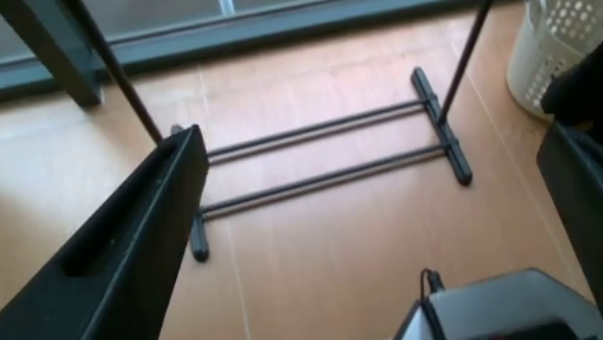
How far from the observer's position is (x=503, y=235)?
1.178 metres

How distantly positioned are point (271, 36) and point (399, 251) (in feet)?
2.595

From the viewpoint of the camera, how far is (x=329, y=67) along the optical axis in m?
1.438

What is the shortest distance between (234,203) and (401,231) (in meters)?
0.452

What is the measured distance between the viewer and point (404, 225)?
120.1 centimetres

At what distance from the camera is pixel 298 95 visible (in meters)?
1.396

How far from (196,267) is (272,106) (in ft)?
1.695

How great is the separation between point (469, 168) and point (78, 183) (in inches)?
42.82

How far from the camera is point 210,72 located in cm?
144.5

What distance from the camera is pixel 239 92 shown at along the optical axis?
1.405 meters

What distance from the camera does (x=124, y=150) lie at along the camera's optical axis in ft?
4.377

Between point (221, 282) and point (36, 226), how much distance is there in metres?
0.518

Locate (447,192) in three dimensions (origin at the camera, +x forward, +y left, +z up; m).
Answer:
(1.238, -0.409, -0.063)

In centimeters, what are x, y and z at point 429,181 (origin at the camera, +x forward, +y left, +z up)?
(125.5, -36.2, -3.2)

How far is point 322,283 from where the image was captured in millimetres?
1144

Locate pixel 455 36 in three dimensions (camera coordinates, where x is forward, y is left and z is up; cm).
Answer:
(148.0, -52.3, 45.3)

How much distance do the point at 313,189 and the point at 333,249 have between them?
0.579ft

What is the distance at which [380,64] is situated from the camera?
143.8cm
